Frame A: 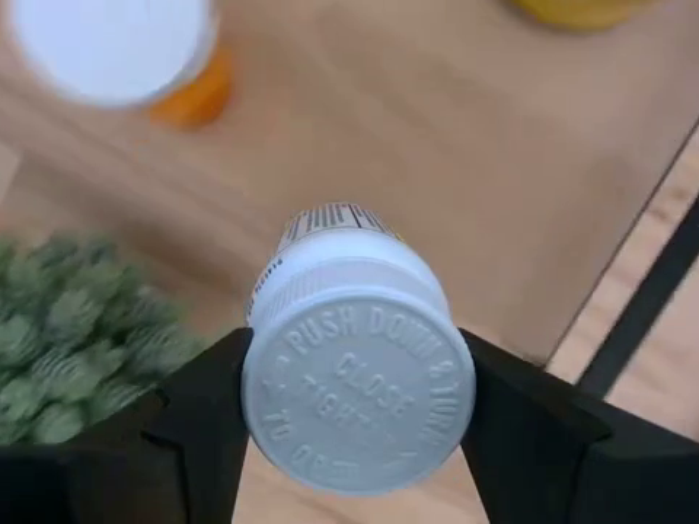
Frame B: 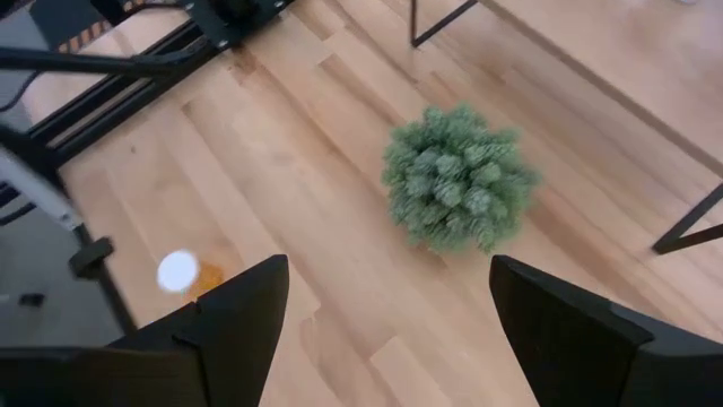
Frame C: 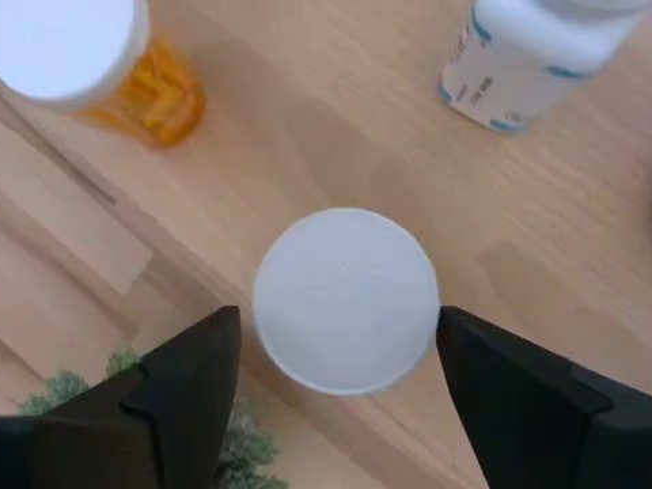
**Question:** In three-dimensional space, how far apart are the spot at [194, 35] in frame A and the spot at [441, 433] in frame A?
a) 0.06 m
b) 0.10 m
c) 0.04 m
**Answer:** b

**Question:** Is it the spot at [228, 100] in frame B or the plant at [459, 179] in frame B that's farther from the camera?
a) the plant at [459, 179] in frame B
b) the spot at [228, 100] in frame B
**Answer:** b

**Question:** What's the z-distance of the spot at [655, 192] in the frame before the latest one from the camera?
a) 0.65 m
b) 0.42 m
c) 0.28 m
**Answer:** b

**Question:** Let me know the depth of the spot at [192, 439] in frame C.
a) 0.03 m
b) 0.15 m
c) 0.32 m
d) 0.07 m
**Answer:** d

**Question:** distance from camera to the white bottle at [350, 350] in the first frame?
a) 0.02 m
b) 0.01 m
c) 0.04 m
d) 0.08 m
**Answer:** d

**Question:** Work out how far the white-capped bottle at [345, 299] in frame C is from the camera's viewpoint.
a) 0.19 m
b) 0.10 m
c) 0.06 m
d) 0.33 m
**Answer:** b

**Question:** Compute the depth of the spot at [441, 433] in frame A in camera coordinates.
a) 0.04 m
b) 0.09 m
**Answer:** b

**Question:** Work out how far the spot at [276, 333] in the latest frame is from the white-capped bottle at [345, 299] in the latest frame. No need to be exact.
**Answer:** 0.02 m

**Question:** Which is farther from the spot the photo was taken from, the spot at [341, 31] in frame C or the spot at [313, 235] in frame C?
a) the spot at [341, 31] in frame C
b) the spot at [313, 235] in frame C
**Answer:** a

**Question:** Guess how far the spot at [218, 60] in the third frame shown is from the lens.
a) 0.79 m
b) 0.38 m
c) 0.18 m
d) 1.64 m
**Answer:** c

